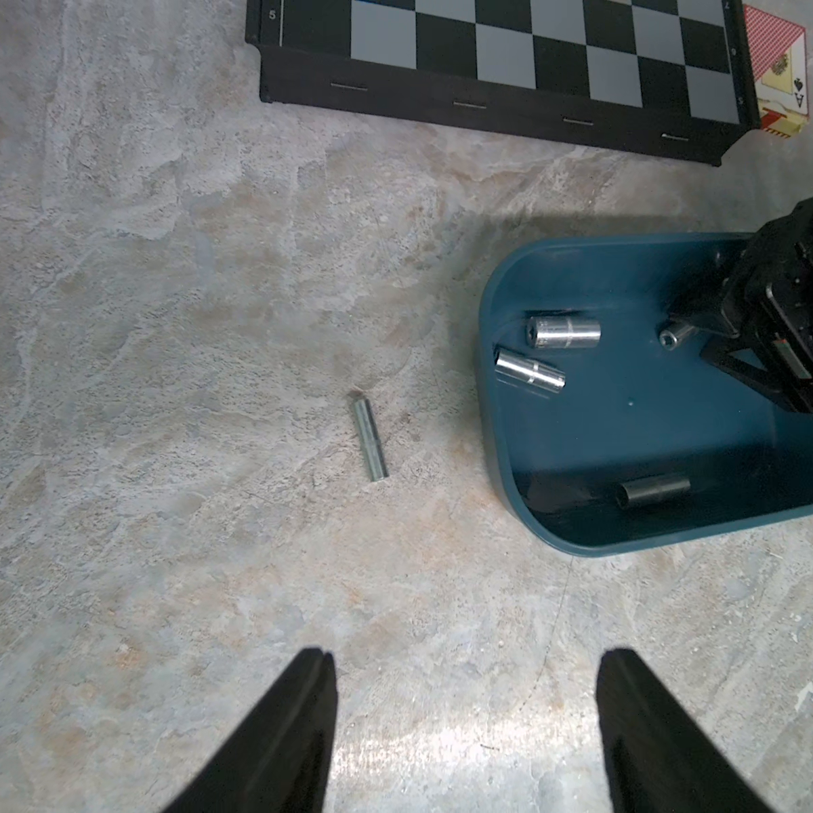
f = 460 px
Laterally, the small silver socket at x=672, y=337 lies away from the gripper tips by 0.146 m to the right.
Right now, the stubby chrome socket at x=563, y=330 is 0.237 m from the gripper tips.
The slimmer chrome socket at x=529, y=371 sits 0.296 m from the camera.
In the gripper's forward direction, the gap from the tips to the dark socket at x=654, y=491 measures 0.180 m.
The forward offset of the small silver socket at x=672, y=337 from the gripper's fingertips along the approach axis is 0.250 m.
The left/right gap between the gripper fingers and the dark socket at x=654, y=491 measures 0.121 m to the right.
Laterally, the slimmer chrome socket at x=529, y=371 lies away from the gripper tips by 0.040 m to the right.
